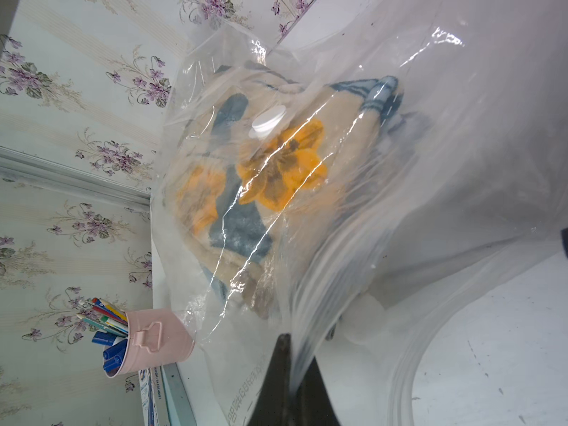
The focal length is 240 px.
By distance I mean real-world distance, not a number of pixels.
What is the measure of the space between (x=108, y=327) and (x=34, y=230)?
0.31m

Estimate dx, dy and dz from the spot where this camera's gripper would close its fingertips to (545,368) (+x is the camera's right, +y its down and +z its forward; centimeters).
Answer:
(19.7, 6.3, 7.9)

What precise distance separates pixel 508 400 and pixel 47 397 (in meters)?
0.66

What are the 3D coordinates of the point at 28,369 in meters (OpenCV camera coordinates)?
(-0.438, 0.252, 0.433)

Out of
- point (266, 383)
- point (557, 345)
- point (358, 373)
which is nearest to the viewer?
point (266, 383)

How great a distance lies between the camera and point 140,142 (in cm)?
63.4

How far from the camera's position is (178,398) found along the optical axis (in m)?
0.42

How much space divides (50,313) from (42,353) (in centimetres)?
6.6

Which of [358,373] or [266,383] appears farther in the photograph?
[358,373]

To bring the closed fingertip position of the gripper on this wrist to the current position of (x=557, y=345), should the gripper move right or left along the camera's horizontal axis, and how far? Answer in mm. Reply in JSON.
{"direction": "right", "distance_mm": 205}

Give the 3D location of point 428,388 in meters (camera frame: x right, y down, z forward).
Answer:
(0.136, 0.154, 0.218)

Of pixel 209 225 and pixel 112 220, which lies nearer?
pixel 209 225

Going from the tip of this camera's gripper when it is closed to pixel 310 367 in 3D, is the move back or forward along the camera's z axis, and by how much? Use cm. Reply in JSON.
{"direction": "back", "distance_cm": 2.1}

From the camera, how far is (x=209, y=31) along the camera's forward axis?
0.48m

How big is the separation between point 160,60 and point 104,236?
0.43 meters

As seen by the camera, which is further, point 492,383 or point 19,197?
point 19,197

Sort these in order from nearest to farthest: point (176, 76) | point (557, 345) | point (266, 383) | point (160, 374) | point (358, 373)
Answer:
point (266, 383)
point (557, 345)
point (358, 373)
point (160, 374)
point (176, 76)

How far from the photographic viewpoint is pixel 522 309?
0.19m

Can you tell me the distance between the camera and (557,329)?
0.17m

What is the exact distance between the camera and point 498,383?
7.46 inches

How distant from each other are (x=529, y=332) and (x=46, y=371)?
2.282ft

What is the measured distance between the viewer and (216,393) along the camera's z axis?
0.38 m

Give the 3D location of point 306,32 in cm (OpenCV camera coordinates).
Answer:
(4.5, -32.4, 45.0)

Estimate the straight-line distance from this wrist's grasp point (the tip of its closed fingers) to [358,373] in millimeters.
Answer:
215

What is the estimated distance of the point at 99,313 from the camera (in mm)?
391

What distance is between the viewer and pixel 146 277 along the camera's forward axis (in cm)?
66.0

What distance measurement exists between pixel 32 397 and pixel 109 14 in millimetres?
624
